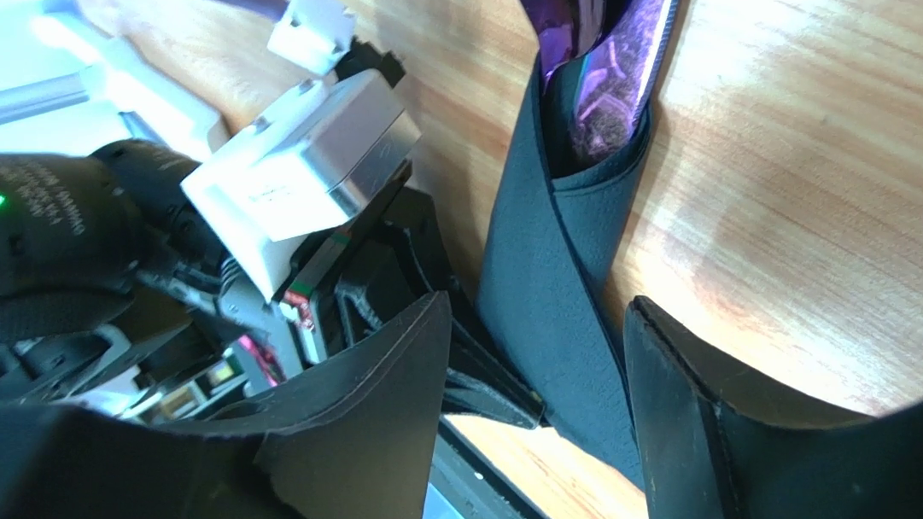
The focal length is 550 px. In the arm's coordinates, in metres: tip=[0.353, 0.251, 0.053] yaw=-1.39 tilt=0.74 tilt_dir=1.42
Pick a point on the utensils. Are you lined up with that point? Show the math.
Utensils: pixel (600, 51)
Spot straight below the gripper: (607, 244)
Offset right in the image ≈ -0.007 m
Offset up in the image ≈ 0.058 m
Image right, in the arm's axes = (cos(yaw), sin(yaw)) = (cos(-1.39), sin(-1.39)) = (0.180, -0.984)
Image up, in the arm's axes = (-sin(yaw), cos(yaw)) = (0.984, 0.180)
Move = offset right × image right + offset up × image up = -0.007 × (0.180, -0.984) + 0.058 × (0.984, 0.180) = (0.056, 0.017) m
Goal = tip + move = (0.353, 0.251) + (0.056, 0.017) = (0.409, 0.268) m
Distance to move = √(0.056² + 0.017²) = 0.059 m
Lined up (within 0.02 m)? 0.059 ≥ 0.02, so no
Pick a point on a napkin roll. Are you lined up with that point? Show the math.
Napkin roll: pixel (551, 269)
Spot straight below the gripper: (607, 244)
Offset right in the image ≈ -0.019 m
Offset up in the image ≈ -0.018 m
Image right, in the arm's axes = (cos(yaw), sin(yaw)) = (cos(-1.39), sin(-1.39)) = (0.180, -0.984)
Image up, in the arm's axes = (-sin(yaw), cos(yaw)) = (0.984, 0.180)
Move = offset right × image right + offset up × image up = -0.019 × (0.180, -0.984) + (-0.018) × (0.984, 0.180) = (-0.021, 0.015) m
Goal = tip + move = (0.353, 0.251) + (-0.021, 0.015) = (0.332, 0.266) m
Distance to move = √((-0.021)² + 0.015²) = 0.026 m
Lined up (within 0.02 m)? 0.026 ≥ 0.02, so no
